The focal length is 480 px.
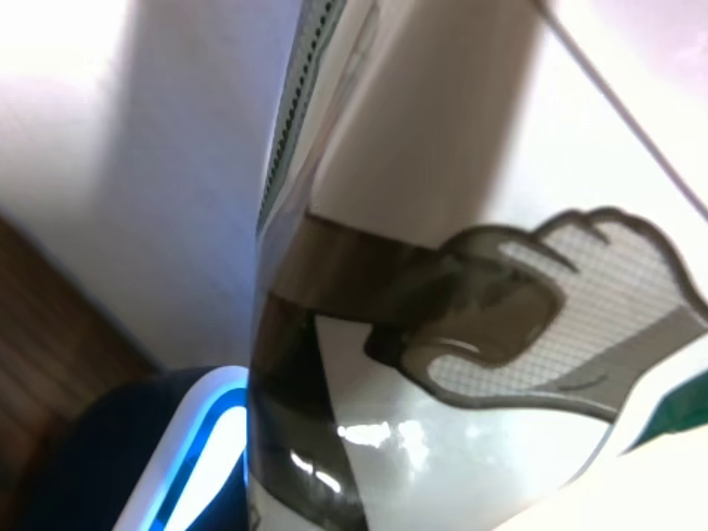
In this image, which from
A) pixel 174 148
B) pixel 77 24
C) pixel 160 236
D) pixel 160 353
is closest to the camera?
pixel 77 24

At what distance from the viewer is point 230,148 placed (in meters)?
0.16

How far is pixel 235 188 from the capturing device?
0.17m

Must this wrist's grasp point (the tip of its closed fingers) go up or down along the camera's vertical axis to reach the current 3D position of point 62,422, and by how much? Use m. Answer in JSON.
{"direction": "down", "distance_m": 0.033}

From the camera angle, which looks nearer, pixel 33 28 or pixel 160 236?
pixel 33 28

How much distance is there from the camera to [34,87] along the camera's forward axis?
0.15 m

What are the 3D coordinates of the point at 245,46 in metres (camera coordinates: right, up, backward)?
(-0.032, 0.065, -0.140)

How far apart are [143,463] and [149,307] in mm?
94

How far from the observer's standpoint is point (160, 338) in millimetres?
232

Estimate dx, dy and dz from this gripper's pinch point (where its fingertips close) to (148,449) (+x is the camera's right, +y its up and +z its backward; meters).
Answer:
(-0.055, -0.022, -0.048)

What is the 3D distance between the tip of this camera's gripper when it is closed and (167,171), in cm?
11.8

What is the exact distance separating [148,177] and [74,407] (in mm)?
110

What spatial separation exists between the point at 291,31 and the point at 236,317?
126 mm

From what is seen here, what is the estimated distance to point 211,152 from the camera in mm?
163

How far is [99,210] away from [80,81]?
0.05 meters

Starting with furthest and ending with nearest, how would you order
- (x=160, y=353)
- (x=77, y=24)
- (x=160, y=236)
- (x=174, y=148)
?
(x=160, y=353)
(x=160, y=236)
(x=174, y=148)
(x=77, y=24)

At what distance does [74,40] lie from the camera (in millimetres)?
143

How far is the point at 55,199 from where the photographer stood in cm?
18.3

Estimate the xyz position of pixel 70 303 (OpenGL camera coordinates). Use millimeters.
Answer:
(-133, -18, -213)

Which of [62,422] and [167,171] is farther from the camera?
[62,422]

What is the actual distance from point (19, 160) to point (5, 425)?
102 mm

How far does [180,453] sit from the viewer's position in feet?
0.46

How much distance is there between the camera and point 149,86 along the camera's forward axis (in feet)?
0.49

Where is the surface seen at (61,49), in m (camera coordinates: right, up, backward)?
(-0.094, 0.069, -0.145)

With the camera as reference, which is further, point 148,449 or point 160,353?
point 160,353

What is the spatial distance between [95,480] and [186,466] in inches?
1.43
